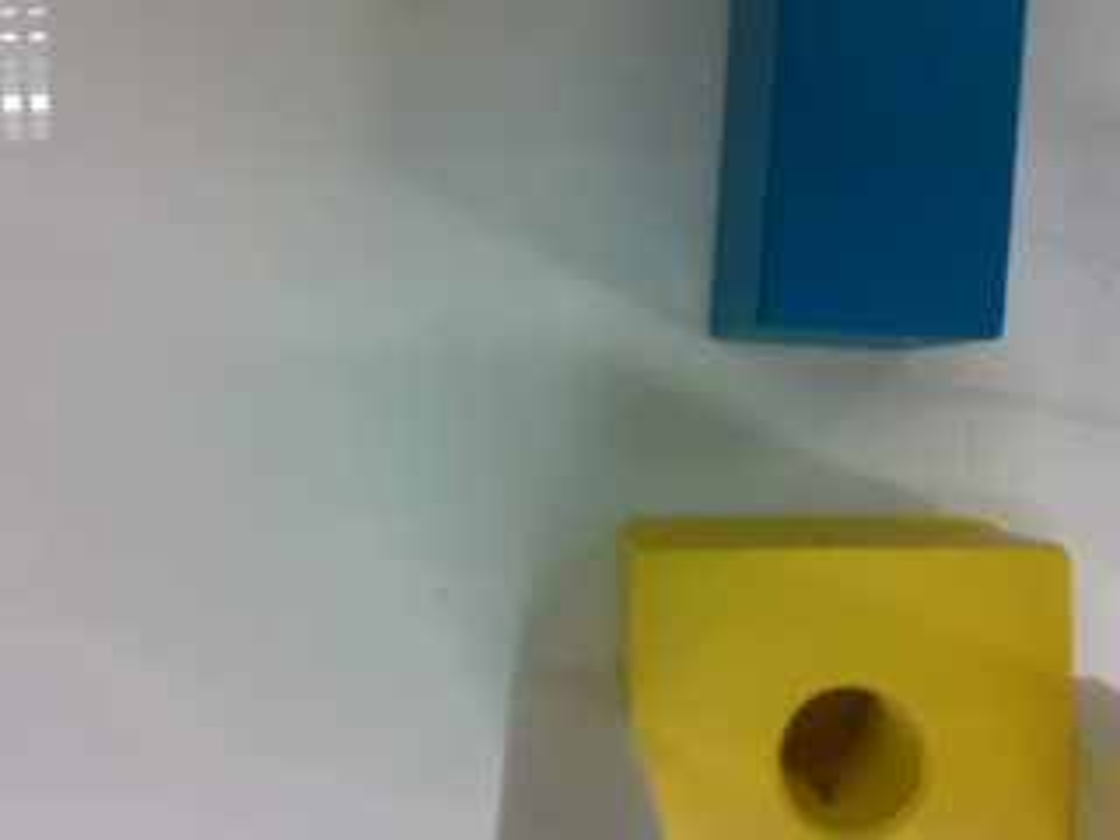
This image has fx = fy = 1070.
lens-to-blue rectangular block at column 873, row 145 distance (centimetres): 12.5
